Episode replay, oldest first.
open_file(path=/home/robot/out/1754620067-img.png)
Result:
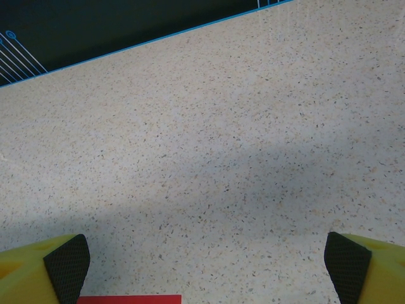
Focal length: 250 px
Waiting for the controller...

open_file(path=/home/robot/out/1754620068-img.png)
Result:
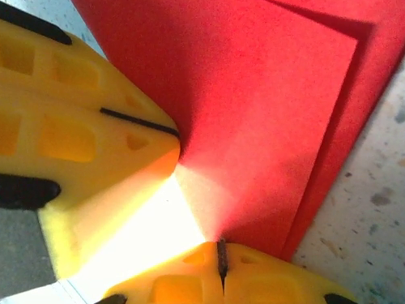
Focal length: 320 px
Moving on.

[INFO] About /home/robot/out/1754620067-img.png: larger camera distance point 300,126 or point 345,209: point 300,126
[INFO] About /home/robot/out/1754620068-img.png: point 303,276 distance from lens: 6.8 centimeters
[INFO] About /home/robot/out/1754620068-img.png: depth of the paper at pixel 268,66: 5.9 centimeters
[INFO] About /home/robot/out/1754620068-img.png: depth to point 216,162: 7.9 centimeters
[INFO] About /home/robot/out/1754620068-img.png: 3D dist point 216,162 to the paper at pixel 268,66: 2.9 centimeters
